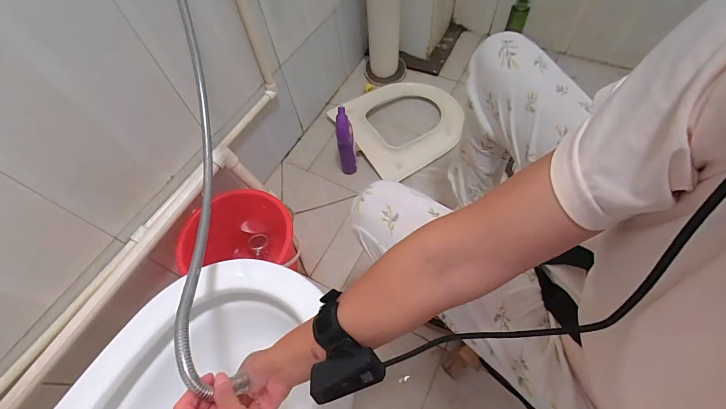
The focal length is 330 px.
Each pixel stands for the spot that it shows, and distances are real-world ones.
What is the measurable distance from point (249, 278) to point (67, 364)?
0.559 meters

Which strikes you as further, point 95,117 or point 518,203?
point 95,117

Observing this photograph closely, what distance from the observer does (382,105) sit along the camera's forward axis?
124.5 centimetres

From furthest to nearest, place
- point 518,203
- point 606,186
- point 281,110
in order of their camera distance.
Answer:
point 281,110, point 518,203, point 606,186

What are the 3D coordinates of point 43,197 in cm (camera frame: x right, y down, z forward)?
(-53.6, -1.2, 56.0)

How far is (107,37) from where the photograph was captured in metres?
0.553

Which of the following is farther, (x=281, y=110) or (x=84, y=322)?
(x=281, y=110)

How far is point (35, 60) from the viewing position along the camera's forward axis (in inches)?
19.02

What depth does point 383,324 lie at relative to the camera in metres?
0.325

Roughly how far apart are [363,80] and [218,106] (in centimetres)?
69.9

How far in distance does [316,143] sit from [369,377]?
0.992m

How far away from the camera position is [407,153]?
1.106 meters

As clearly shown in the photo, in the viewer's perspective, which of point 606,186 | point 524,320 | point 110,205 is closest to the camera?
point 606,186

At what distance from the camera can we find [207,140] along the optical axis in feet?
1.751

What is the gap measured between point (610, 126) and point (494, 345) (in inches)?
11.94

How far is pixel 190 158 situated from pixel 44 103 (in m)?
0.294

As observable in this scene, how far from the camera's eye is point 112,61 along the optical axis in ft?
1.875

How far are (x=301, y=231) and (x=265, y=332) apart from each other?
1.337 feet

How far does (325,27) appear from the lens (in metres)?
1.123

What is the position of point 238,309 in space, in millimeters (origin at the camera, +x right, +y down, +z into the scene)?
(-212, 178, 569)

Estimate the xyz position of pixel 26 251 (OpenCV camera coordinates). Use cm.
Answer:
(-57.8, 8.1, 57.3)

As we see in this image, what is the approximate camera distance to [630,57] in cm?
139.6

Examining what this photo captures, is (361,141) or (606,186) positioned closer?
(606,186)
